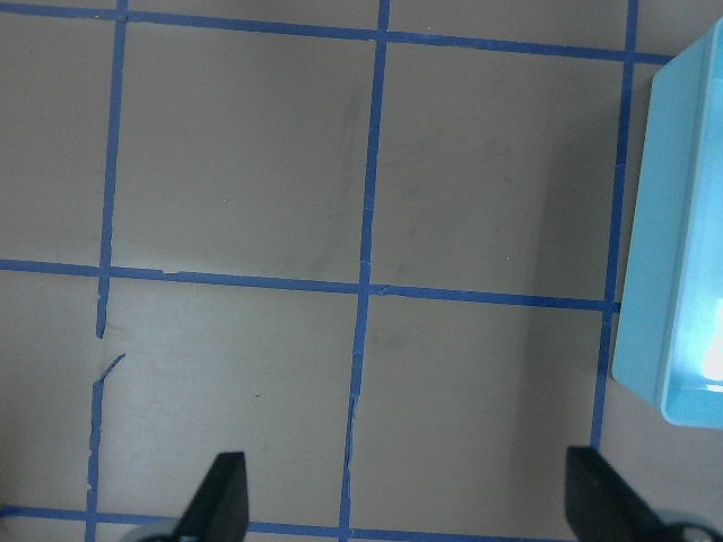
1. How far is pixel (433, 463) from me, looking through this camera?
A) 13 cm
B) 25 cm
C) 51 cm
C)
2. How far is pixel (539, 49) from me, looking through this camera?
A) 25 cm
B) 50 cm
B)
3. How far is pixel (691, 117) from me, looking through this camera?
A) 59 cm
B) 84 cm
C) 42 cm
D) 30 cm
C)
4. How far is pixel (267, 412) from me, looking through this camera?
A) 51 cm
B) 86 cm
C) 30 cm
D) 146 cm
A)
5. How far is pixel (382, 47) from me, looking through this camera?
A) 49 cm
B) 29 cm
A)
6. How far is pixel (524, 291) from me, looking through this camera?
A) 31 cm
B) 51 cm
B)
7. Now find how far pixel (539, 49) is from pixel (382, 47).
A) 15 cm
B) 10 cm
A)
